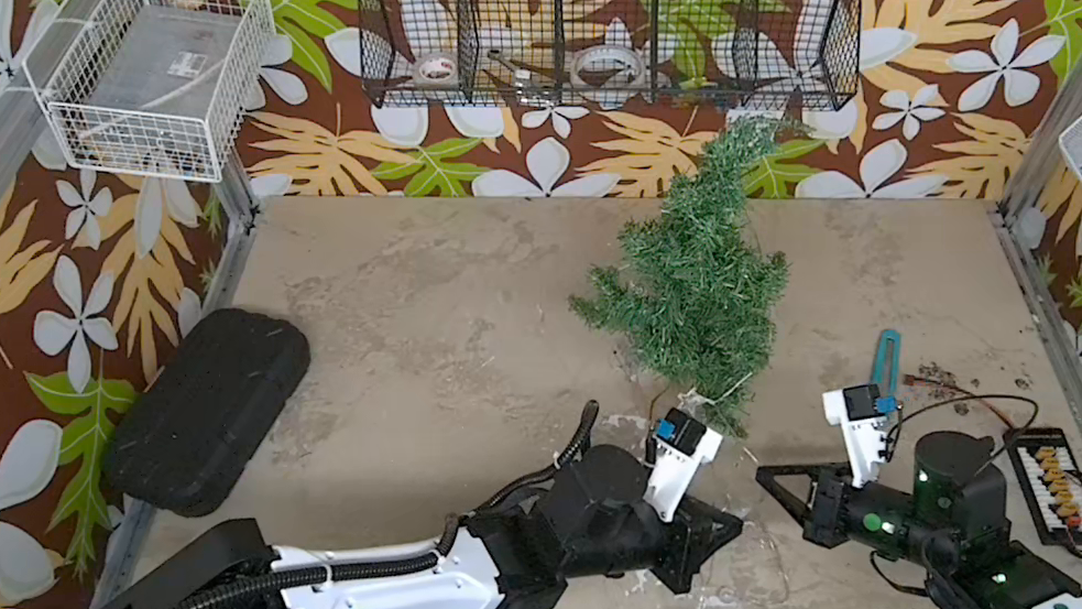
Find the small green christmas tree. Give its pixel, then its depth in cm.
(692, 291), 79.0 cm
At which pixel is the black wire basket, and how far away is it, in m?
(587, 17), 0.987 m
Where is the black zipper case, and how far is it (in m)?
(217, 389), 0.956 m
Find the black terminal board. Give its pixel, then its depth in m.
(1055, 487), 0.928 m
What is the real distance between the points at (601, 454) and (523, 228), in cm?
61.9
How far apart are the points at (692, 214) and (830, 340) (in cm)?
44.0
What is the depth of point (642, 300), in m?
0.84
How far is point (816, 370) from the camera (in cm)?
105.2
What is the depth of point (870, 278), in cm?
115.0
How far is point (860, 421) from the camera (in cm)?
74.7
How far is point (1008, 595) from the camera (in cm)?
61.4
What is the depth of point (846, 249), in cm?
118.8
